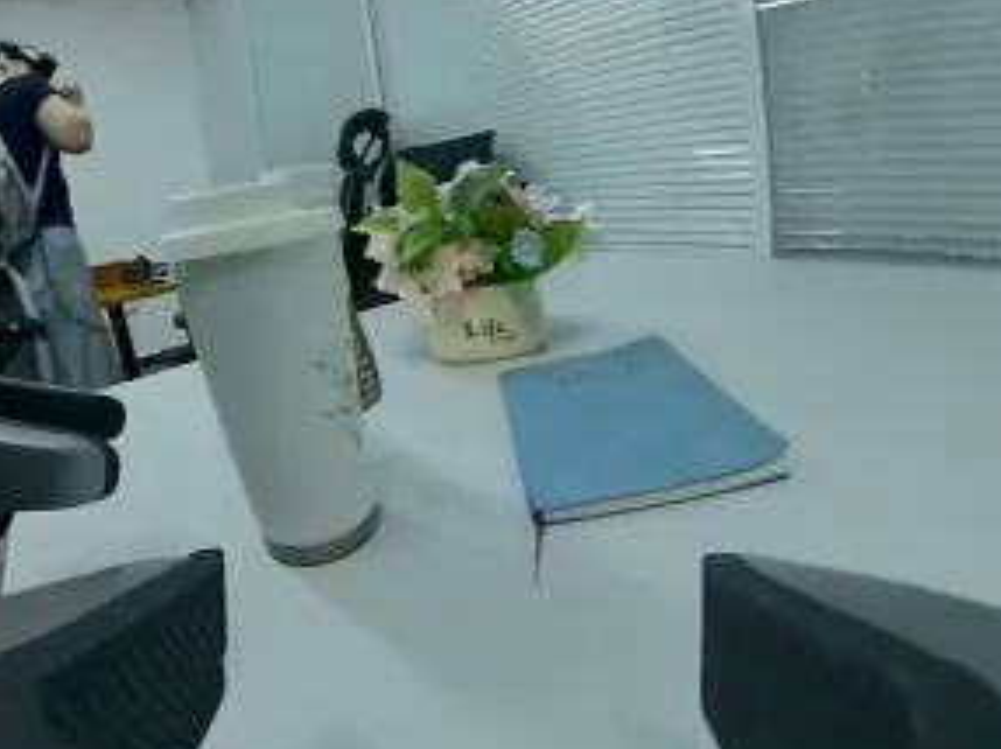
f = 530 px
**For my lab report, what is the width of the white travel cup located at (257, 267)? Measure in cm.**
Best guess: 6.9 centimetres.

**What's the z-distance of the white travel cup located at (257, 267) from the camera? Measure in cm.**
22.0 centimetres from the camera.

